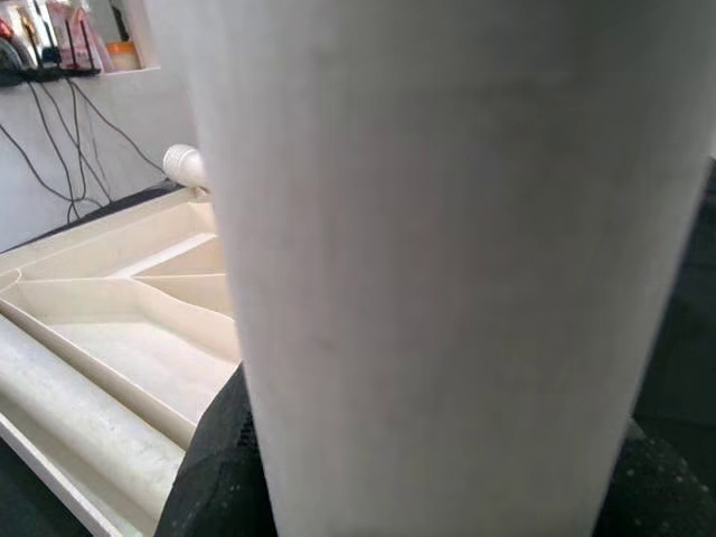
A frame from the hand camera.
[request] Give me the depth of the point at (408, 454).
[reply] ~59 mm.
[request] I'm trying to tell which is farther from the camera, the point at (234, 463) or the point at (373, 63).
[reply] The point at (234, 463).
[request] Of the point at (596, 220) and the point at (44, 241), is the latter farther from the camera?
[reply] Yep.
